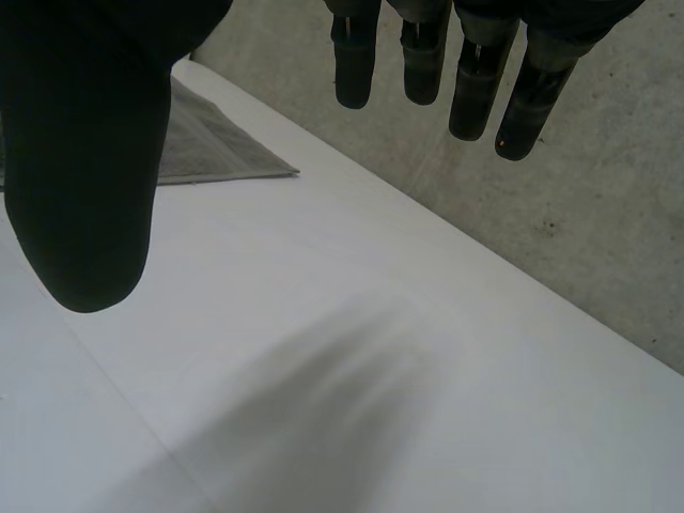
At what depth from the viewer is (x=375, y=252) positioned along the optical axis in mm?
457

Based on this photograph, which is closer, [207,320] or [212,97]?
[207,320]

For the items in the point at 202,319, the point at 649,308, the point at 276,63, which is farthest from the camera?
the point at 276,63

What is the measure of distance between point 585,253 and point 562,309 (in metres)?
0.084

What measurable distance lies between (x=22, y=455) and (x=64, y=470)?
0.017 meters

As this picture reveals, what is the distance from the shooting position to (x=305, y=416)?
242mm

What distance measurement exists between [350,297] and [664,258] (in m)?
0.426

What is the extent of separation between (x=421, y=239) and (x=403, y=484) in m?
0.353

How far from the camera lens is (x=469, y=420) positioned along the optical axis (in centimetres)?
29.7

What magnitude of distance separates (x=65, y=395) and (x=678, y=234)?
63.0 cm

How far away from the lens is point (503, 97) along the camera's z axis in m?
0.581

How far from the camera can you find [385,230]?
52.2 cm

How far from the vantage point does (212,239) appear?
1.149ft

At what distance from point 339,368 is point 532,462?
150 millimetres

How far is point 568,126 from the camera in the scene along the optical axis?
0.546 m

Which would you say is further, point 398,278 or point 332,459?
point 398,278

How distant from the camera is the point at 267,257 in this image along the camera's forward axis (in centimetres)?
36.2

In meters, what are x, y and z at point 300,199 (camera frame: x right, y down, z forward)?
(-0.044, -0.063, 0.495)

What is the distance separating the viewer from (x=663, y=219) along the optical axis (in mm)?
511

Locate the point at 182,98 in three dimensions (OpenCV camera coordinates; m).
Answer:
(-0.228, -0.226, 0.613)

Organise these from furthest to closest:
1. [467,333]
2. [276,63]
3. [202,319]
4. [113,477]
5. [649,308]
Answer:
[276,63] > [649,308] > [467,333] > [202,319] > [113,477]

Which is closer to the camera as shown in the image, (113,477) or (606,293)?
(113,477)

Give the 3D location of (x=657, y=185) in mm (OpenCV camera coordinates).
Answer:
(389, -82, 507)
